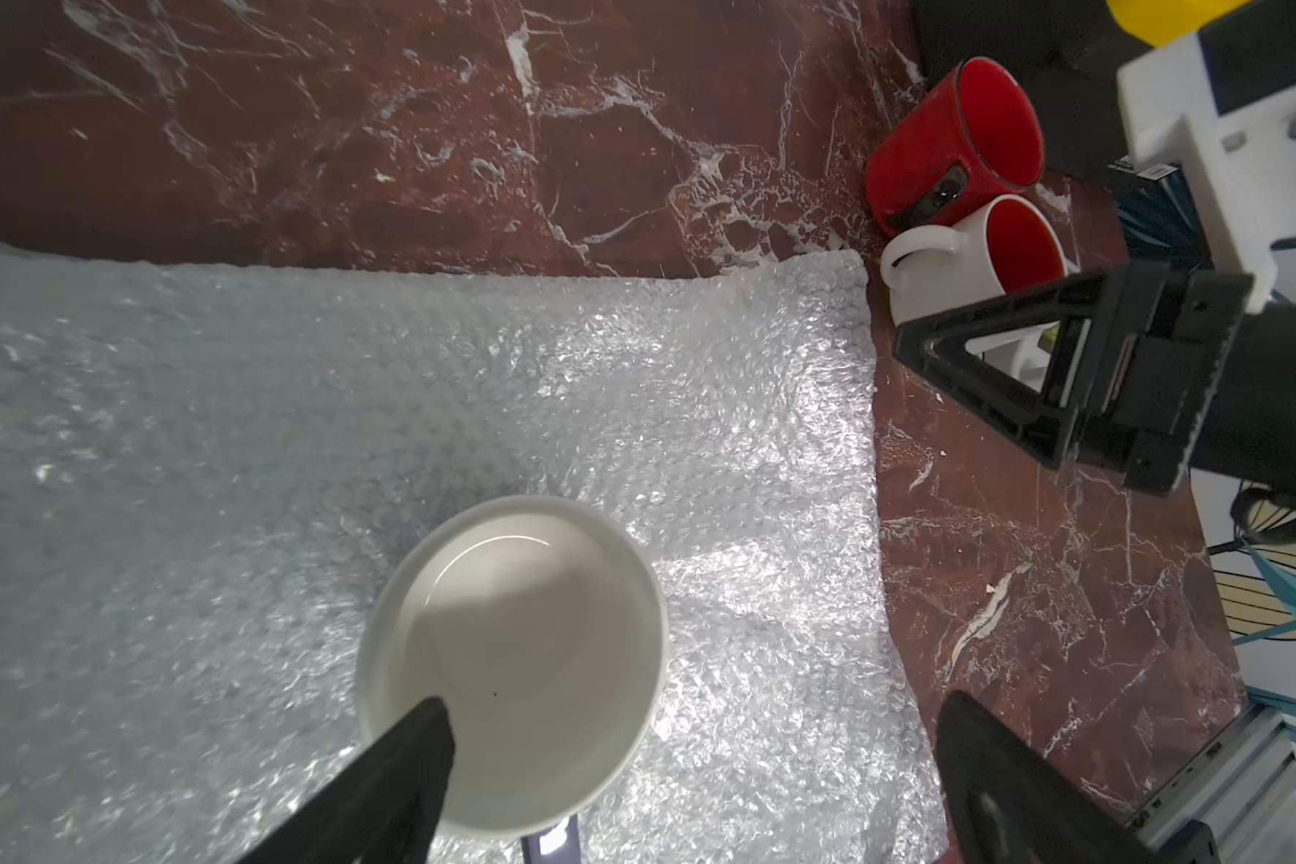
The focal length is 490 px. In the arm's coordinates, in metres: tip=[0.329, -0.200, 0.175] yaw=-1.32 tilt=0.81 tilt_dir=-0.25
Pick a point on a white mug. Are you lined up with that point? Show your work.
White mug: at (952, 267)
Spot straight below the gripper: (542, 618)
Error right in the picture ~ 0.229 m
Error up in the picture ~ 0.194 m
Picture right, in the arm's axes = (cos(yaw), sin(yaw)) = (cos(-1.32), sin(-1.32)) = (0.248, -0.969)
Picture up, in the arm's axes = (-sin(yaw), cos(yaw)) = (0.969, 0.248)
Move = error right * picture right + error up * picture up = 0.229 * (0.248, -0.969) + 0.194 * (0.969, 0.248) = (0.245, -0.174) m
Goal = tip + move = (0.329, -0.200) + (0.245, -0.174) = (0.574, -0.374) m
Distance to move = sqrt(0.245**2 + (-0.174)**2) = 0.301 m
Lined up (within 0.02 m)? 0.301 >= 0.02, so no
